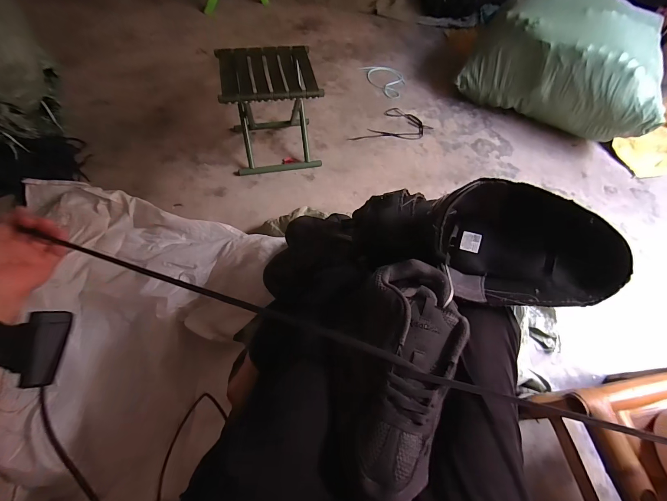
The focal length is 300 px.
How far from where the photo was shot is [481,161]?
124.9 cm

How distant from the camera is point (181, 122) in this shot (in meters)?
1.31

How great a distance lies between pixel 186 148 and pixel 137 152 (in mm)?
184

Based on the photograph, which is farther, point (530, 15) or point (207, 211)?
point (530, 15)

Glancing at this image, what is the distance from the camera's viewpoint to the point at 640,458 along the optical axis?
20.21 inches

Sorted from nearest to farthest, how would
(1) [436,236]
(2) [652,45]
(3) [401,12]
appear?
(1) [436,236] → (2) [652,45] → (3) [401,12]

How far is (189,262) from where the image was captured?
784 millimetres

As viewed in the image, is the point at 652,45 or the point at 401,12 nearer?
the point at 652,45

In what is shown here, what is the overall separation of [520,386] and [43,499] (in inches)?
40.56

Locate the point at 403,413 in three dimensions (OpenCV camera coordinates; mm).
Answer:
(71, 164, 306)

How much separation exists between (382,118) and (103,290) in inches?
47.84

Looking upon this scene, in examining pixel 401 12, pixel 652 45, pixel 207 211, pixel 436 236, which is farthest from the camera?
pixel 401 12

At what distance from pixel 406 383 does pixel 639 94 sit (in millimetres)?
1471

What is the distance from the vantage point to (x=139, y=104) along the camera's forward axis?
133.5 cm

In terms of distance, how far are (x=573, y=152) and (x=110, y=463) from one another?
1853 millimetres

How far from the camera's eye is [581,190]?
123.2 centimetres

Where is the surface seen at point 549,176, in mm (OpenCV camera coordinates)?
(893, -307, 1254)

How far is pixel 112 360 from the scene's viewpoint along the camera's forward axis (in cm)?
74.4

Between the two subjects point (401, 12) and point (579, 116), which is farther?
point (401, 12)

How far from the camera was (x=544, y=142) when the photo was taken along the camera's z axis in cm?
134.5

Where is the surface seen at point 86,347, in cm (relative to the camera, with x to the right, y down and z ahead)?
(-64.2, 25.0, 78.7)

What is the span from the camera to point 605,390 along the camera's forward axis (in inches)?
22.72

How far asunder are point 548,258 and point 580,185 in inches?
44.67
